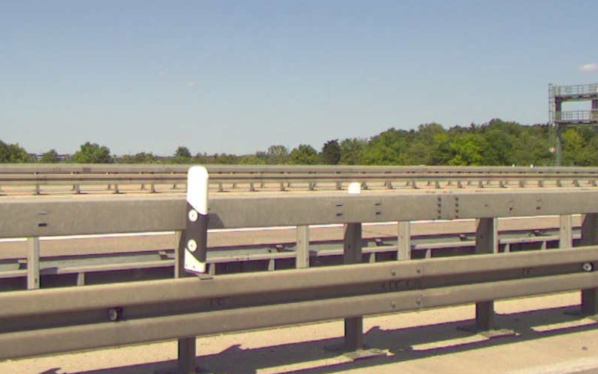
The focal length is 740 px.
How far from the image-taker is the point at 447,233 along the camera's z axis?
9.16 metres

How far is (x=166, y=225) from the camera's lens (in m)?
4.13

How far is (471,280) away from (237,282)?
4.44 metres

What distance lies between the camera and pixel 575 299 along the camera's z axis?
6837mm

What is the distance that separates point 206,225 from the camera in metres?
4.26

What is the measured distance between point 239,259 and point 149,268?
0.94 meters

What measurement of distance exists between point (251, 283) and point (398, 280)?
14.6 ft

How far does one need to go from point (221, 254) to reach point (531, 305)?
2708mm

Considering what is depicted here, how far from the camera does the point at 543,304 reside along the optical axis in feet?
23.3

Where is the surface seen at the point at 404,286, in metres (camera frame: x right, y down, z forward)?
(0.64, 0.61, 5.07)

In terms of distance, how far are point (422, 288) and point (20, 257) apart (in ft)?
9.46

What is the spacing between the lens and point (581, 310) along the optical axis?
6.26m

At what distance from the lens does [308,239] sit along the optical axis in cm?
785

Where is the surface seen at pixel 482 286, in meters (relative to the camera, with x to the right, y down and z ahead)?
(1.21, 0.65, 5.49)

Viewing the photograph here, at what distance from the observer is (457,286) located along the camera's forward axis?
5311mm

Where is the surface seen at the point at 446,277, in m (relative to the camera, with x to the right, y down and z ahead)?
(0.96, 0.59, 5.38)

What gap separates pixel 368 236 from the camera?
8371 mm
